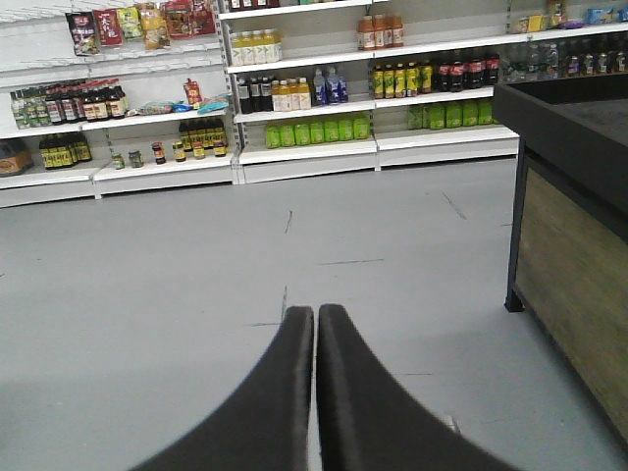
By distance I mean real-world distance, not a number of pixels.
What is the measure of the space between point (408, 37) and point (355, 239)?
1640 mm

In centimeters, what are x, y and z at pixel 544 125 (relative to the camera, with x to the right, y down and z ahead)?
(53.7, -22.2, 112.6)

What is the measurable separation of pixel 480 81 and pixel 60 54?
2.733 meters

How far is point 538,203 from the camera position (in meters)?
1.361

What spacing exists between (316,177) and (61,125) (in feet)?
5.466

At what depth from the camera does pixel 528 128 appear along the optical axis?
1218mm

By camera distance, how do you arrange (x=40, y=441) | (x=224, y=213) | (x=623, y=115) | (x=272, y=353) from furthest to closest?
(x=224, y=213) → (x=40, y=441) → (x=623, y=115) → (x=272, y=353)

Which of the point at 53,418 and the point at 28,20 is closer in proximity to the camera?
the point at 53,418

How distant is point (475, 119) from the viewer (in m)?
3.243

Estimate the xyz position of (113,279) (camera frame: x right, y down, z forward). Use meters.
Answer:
(-0.876, 0.257, 2.165)

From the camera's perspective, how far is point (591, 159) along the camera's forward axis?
94.1cm

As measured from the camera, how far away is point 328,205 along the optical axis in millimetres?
2698

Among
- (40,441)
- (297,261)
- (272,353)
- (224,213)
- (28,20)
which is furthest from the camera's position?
(28,20)

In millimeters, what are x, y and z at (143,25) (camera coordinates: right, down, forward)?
(-1071, -1258, 3132)

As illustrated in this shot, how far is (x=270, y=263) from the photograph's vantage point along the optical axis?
2141 millimetres

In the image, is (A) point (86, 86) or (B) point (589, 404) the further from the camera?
(A) point (86, 86)

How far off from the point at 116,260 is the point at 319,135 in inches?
61.10

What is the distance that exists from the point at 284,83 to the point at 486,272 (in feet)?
5.776

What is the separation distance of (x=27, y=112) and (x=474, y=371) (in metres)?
3.113

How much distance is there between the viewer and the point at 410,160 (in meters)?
3.122

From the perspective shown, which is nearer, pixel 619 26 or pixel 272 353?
pixel 272 353

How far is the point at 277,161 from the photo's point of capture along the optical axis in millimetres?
3125

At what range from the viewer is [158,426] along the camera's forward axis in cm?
134.8
